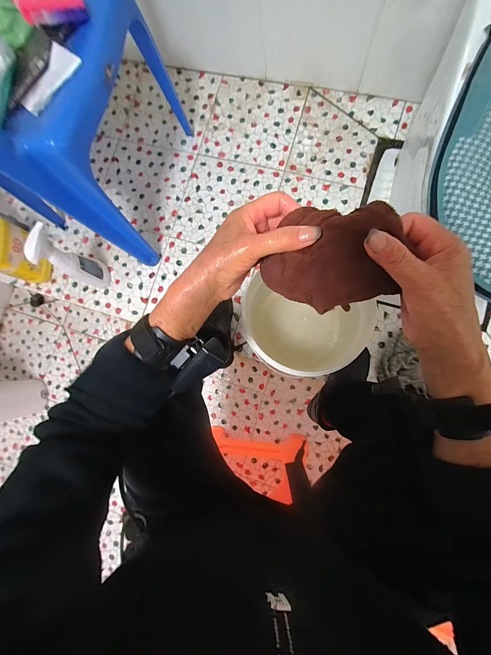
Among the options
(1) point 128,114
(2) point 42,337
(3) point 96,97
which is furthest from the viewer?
(2) point 42,337

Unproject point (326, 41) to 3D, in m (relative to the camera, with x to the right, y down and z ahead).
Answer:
(0.229, -0.808, 0.733)

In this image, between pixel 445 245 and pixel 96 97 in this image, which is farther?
pixel 96 97

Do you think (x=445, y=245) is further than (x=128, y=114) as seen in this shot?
No

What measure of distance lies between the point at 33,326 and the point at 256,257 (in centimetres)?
131.0

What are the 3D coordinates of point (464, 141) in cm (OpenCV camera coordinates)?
(32.5, -27.5, 38.4)

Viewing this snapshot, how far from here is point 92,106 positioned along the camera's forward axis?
1.574ft

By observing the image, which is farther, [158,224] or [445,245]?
[158,224]

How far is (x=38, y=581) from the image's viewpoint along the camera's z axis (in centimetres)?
18.2

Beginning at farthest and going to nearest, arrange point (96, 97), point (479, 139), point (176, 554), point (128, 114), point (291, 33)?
point (128, 114), point (291, 33), point (96, 97), point (479, 139), point (176, 554)

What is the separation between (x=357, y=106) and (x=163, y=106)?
2.134 ft

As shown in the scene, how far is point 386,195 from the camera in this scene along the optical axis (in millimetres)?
803

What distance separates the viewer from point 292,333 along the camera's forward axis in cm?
73.4

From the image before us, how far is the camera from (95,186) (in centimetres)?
52.7

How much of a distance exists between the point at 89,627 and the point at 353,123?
117.6 centimetres

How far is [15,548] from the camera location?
0.166 meters

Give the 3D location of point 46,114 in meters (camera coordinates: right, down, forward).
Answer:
(-0.356, -0.380, 0.462)

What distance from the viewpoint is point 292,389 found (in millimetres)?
955

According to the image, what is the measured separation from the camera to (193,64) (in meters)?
0.879

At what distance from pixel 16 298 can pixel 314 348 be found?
4.297 feet

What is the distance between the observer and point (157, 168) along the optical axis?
887 mm

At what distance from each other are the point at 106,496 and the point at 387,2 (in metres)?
1.088

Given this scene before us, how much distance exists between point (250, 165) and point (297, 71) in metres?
0.324
